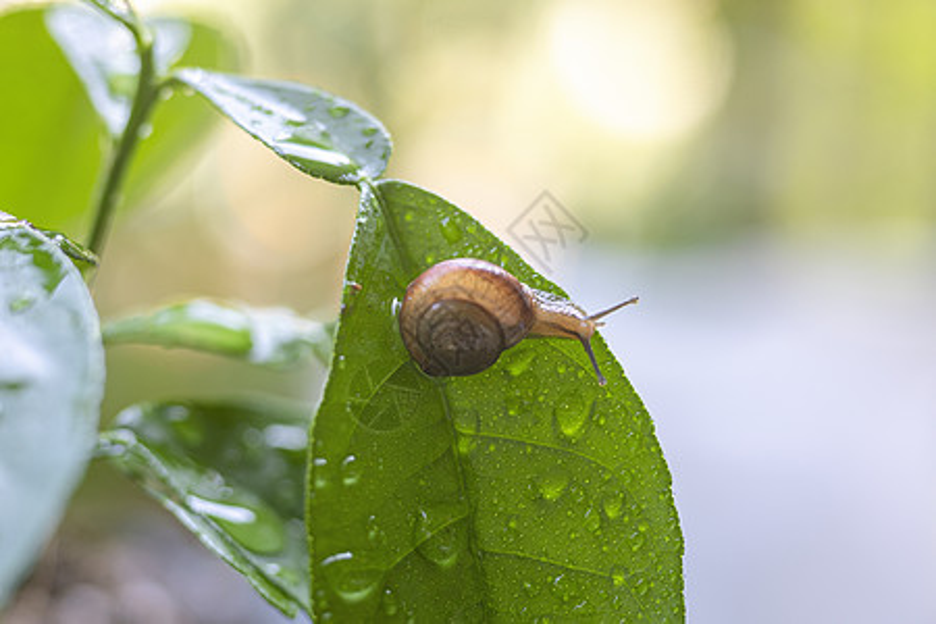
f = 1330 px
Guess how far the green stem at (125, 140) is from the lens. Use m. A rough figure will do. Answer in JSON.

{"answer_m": 0.14}

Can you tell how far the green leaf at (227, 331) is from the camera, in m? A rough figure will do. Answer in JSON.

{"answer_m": 0.15}

